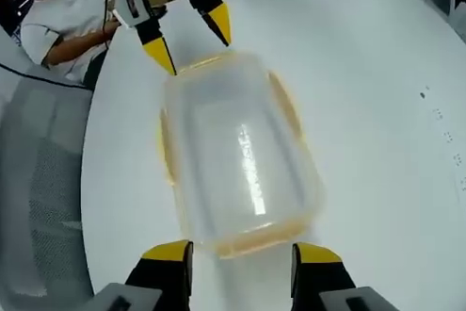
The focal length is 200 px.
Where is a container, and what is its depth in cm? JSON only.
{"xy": [243, 174], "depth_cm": 21.3}
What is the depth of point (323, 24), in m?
0.292
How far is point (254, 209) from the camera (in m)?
0.197
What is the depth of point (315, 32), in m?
0.285
